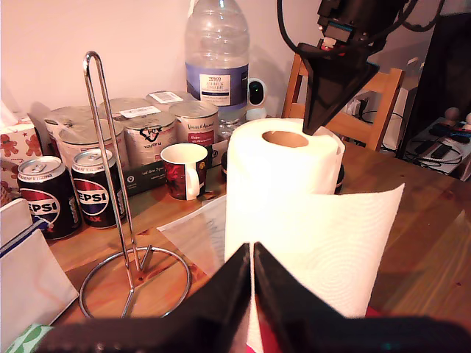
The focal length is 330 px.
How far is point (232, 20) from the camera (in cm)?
74.0
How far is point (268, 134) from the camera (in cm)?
32.8
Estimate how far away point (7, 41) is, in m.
0.57
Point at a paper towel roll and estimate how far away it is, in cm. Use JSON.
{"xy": [327, 238], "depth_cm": 24.7}
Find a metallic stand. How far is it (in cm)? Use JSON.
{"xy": [140, 264], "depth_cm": 46.1}
